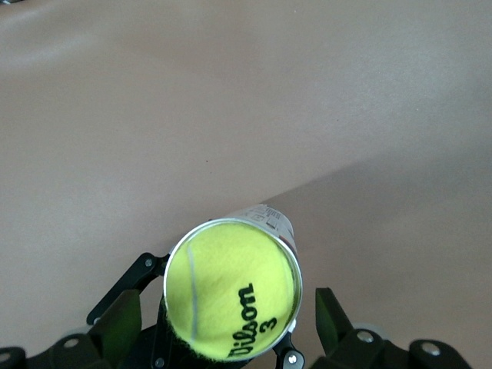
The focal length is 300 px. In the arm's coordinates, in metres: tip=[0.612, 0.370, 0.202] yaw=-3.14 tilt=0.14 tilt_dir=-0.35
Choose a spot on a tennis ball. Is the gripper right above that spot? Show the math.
Tennis ball: pixel (229, 284)
Spot straight below the gripper: (228, 293)
Error right in the picture ~ 0.004 m
Error up in the picture ~ 0.012 m
Picture right, in the arm's axes = (cos(yaw), sin(yaw)) = (cos(-3.14), sin(-3.14)) = (-1.000, -0.002)
Picture up, in the arm's axes = (-sin(yaw), cos(yaw)) = (0.002, -1.000)
Move = error right * picture right + error up * picture up = 0.004 * (-1.000, -0.002) + 0.012 * (0.002, -1.000) = (-0.004, -0.012) m
Target = tip + move = (0.612, 0.370) + (-0.004, -0.012) = (0.608, 0.358) m
Distance to move = sqrt((-0.004)**2 + (-0.012)**2) = 0.013 m
Lined up (within 0.02 m)? 0.013 < 0.02, so yes
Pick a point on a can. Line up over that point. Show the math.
Can: pixel (279, 234)
Spot straight below the gripper: (228, 293)
Error right in the picture ~ 0.028 m
Error up in the picture ~ 0.032 m
Picture right, in the arm's axes = (cos(yaw), sin(yaw)) = (cos(-3.14), sin(-3.14)) = (-1.000, -0.002)
Picture up, in the arm's axes = (-sin(yaw), cos(yaw)) = (0.002, -1.000)
Move = error right * picture right + error up * picture up = 0.028 * (-1.000, -0.002) + 0.032 * (0.002, -1.000) = (-0.028, -0.032) m
Target = tip + move = (0.612, 0.370) + (-0.028, -0.032) = (0.584, 0.338) m
Distance to move = sqrt((-0.028)**2 + (-0.032)**2) = 0.043 m
Already lined up (within 0.02 m)? 0.043 >= 0.02, so no
